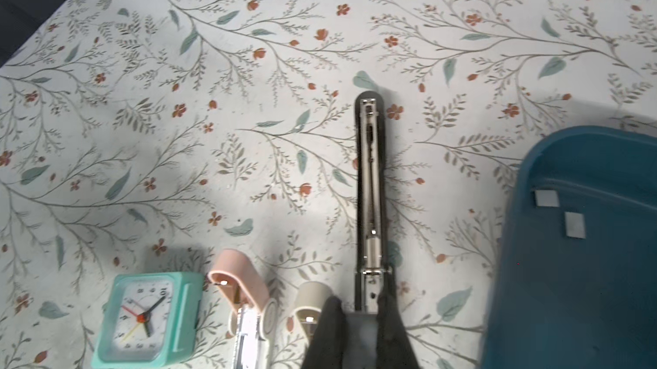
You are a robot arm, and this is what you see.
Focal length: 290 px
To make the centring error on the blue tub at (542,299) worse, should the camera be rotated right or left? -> Left.
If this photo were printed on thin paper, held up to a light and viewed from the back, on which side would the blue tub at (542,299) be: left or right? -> Left.
